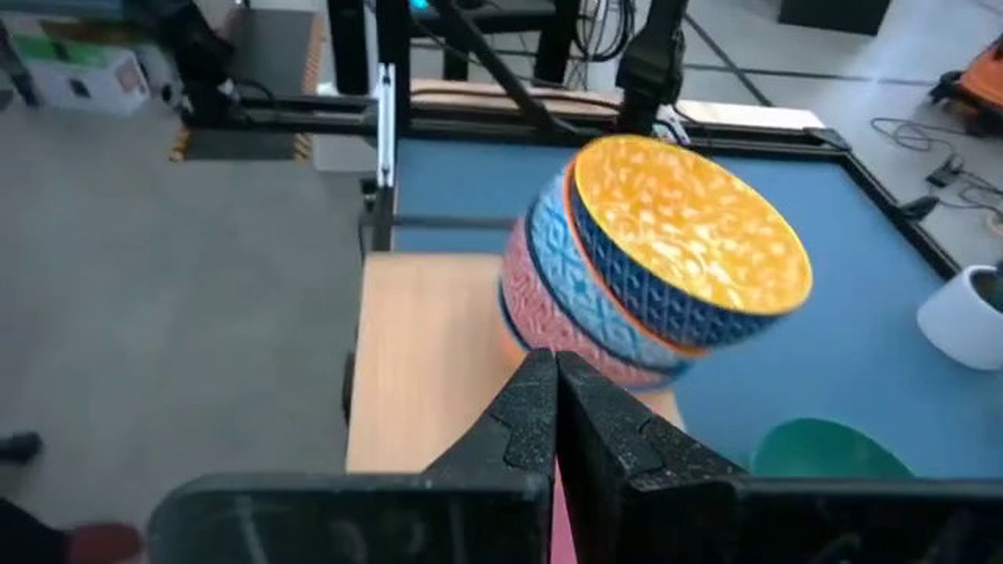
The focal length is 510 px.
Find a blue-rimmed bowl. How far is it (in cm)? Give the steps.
Position in the image: (586, 303)
Edges: (534, 206), (667, 373)
Apparent size = √((667 − 534)² + (373 − 206)²) = 213 px
Real size ≈ 9.8 cm
Depth = focal length × real size / apparent size = 510 × 9.8 / 213 = 23.5 cm
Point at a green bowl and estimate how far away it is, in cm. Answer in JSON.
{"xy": [812, 447], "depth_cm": 42.4}
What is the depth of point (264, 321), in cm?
136.8
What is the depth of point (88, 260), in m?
1.453
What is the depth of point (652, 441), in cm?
6.5
